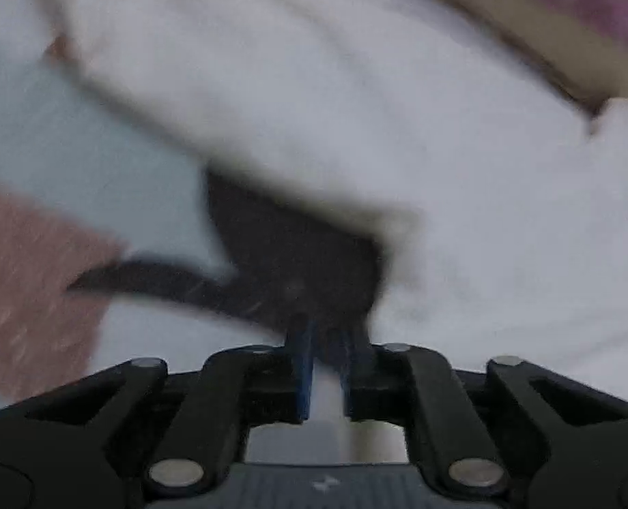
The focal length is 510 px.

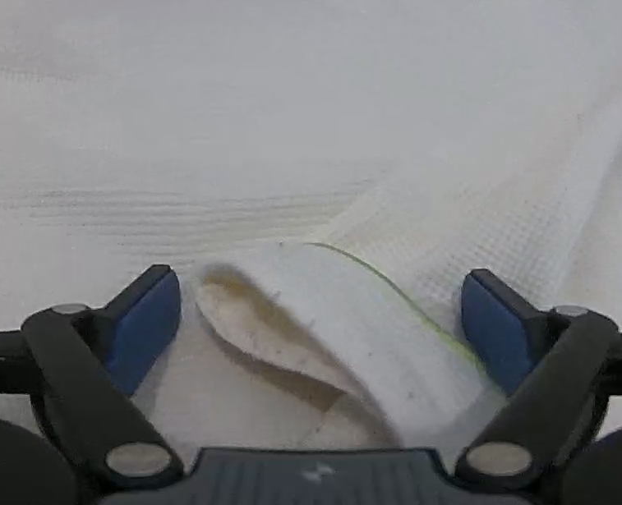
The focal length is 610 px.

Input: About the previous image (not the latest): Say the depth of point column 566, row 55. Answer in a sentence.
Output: I'd say 41.9 cm.
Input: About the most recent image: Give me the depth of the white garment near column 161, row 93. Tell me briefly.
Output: Roughly 19.9 cm from the viewpoint.
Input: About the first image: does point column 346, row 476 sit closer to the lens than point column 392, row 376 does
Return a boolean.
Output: True
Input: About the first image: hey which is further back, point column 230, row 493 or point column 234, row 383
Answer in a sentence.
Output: That would be point column 234, row 383.
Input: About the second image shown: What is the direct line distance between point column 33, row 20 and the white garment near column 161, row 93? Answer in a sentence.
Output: My estimate is 6.2 cm.
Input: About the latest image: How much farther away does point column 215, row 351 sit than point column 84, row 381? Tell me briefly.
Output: Approximately 7.0 cm.
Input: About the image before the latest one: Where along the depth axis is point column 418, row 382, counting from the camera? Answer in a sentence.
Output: It's 8.7 cm away.
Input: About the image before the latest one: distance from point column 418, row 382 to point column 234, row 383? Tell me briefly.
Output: Around 3.3 cm.
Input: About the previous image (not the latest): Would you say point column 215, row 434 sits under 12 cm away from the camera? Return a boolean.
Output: True
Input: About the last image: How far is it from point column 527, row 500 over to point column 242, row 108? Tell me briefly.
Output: About 16.8 cm.
